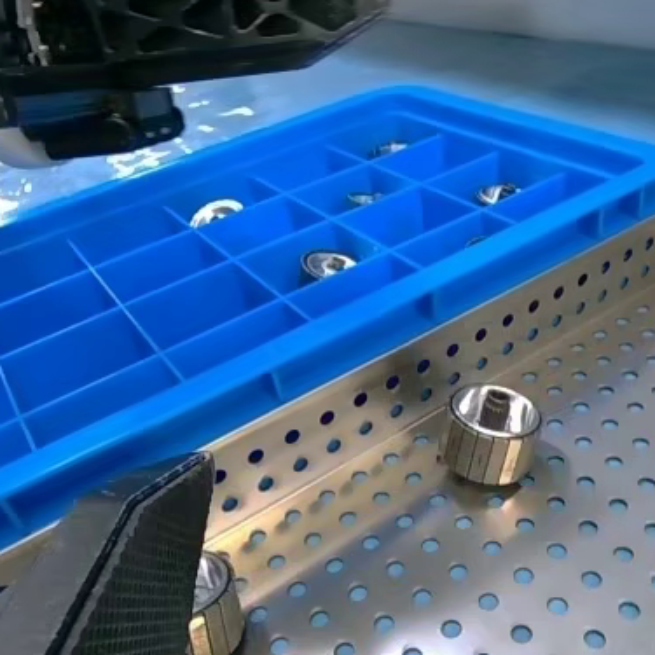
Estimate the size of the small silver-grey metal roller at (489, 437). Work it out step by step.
True span ≈ 3.7 cm
Endpoints: (480, 483), (500, 386)
Apparent span = √((500 - 480)² + (483 - 386)²) = 99 px
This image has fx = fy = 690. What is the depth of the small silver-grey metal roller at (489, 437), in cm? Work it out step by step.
Distance from the camera = focal length · true span / apparent span = 690 · 3.7 / 99 = 25.8 cm
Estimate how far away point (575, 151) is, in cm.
36.2
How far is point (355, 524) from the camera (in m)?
0.25
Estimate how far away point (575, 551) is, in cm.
22.6
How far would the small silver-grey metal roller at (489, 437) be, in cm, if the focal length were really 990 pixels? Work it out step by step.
Distance from the camera = focal length · true span / apparent span = 990 · 3.7 / 99 = 37.0 cm
